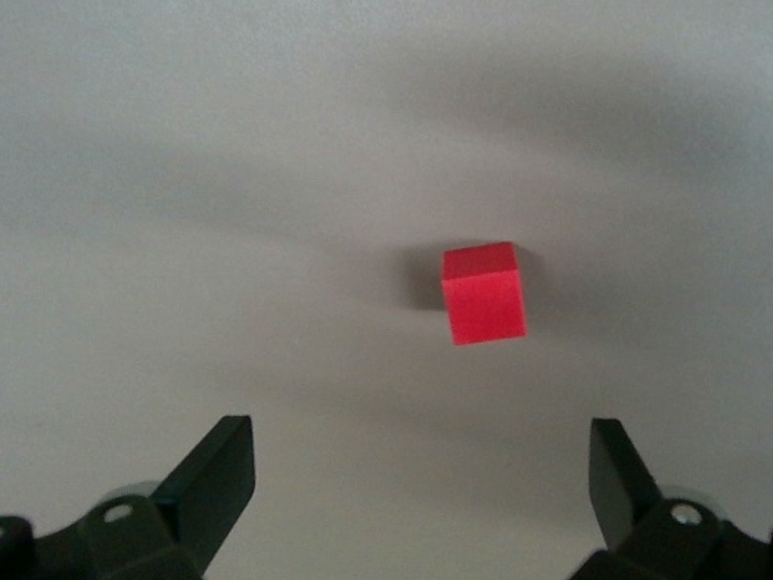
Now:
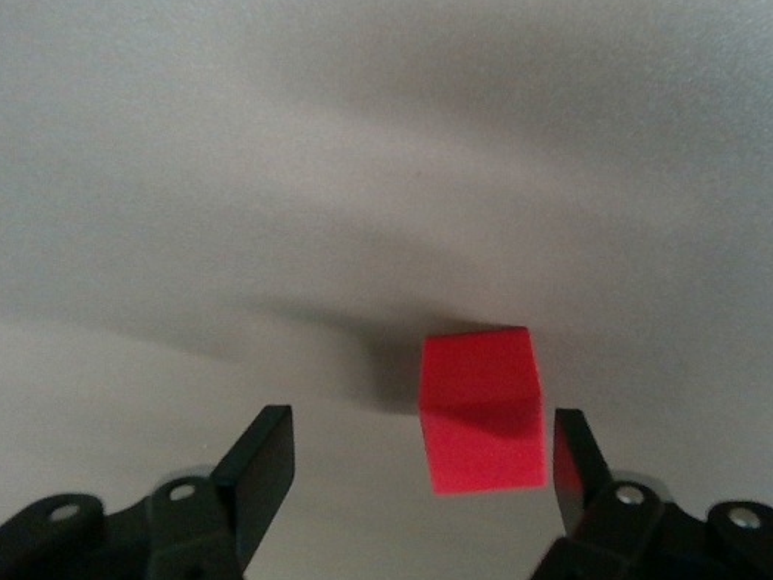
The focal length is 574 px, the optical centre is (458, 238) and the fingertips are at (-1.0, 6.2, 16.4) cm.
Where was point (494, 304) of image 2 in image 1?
[491, 229]
